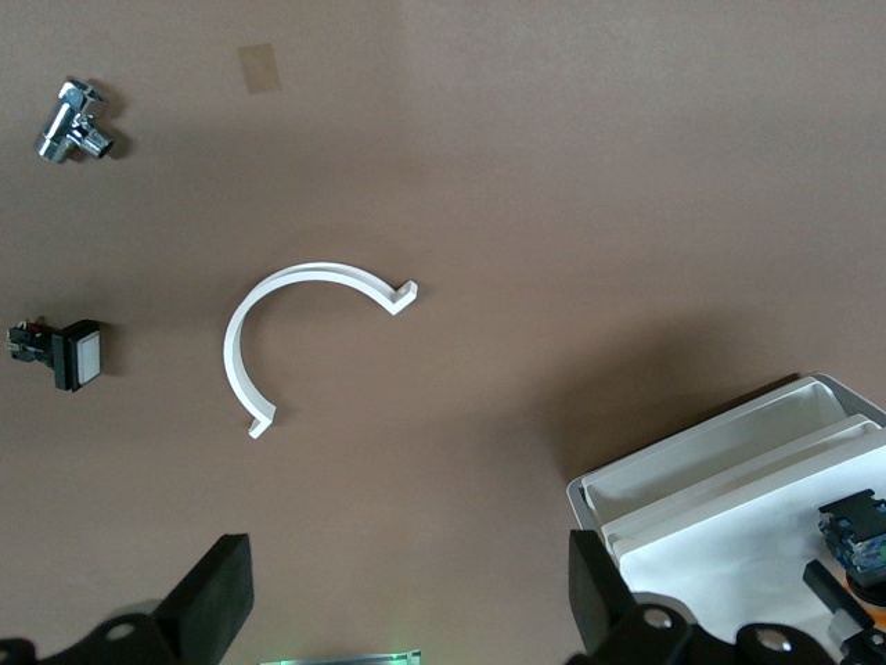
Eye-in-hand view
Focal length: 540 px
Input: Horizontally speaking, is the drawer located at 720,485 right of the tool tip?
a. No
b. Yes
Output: b
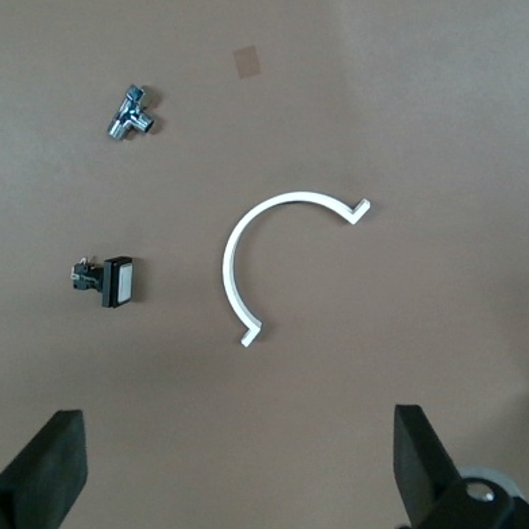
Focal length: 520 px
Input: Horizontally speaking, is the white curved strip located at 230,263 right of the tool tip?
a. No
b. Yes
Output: a
